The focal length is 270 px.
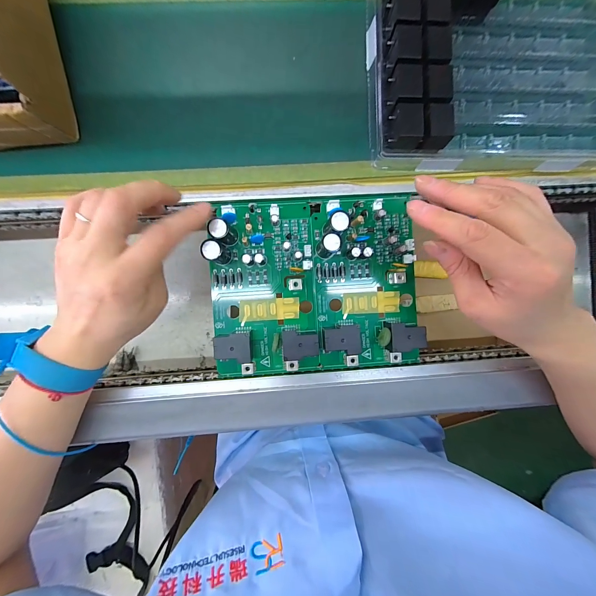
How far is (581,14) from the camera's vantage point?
0.843ft

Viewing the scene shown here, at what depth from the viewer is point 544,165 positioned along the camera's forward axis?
0.240 m

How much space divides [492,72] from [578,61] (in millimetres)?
90

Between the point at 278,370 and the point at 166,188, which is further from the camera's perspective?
the point at 278,370

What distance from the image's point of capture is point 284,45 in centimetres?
24.3

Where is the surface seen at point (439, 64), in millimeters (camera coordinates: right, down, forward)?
(113, -187, 213)

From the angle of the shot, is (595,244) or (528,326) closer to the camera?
(528,326)

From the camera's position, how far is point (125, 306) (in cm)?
17.3

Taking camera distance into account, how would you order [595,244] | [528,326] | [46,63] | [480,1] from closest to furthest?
1. [528,326]
2. [46,63]
3. [480,1]
4. [595,244]

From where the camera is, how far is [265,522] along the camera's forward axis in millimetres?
205

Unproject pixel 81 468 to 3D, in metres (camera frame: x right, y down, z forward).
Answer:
(-0.313, 0.247, 0.386)

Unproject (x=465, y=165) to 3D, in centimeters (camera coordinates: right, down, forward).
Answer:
(15.1, -11.9, 24.0)

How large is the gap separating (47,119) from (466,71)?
353 millimetres

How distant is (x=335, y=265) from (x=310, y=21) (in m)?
0.223

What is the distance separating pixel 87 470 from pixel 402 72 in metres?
0.611

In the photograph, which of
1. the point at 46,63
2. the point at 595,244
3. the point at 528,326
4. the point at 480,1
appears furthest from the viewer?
the point at 595,244

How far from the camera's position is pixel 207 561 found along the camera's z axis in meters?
0.187

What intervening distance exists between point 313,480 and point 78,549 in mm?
546

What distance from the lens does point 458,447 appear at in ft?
3.827

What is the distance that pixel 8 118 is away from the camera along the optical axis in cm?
18.5

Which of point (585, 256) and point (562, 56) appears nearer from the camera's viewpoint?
point (562, 56)

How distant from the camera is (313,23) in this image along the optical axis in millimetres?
244

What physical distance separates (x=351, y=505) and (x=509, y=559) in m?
0.098
